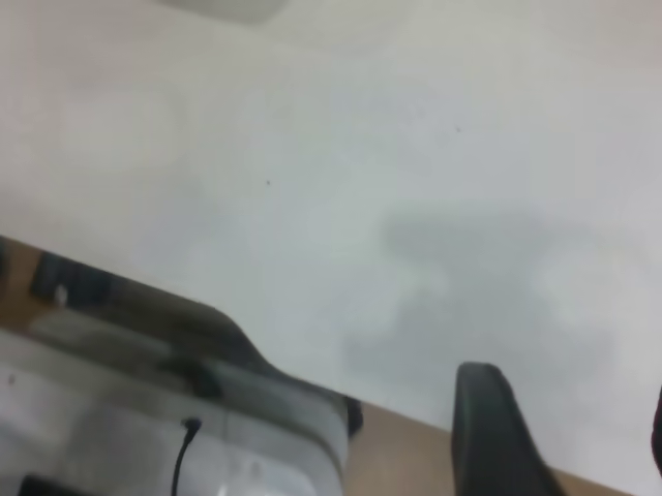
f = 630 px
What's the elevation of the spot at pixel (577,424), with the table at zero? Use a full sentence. Relative to the table, the height of the spot at pixel (577,424) is 0 mm.
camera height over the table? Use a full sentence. The camera is 393 mm above the table.
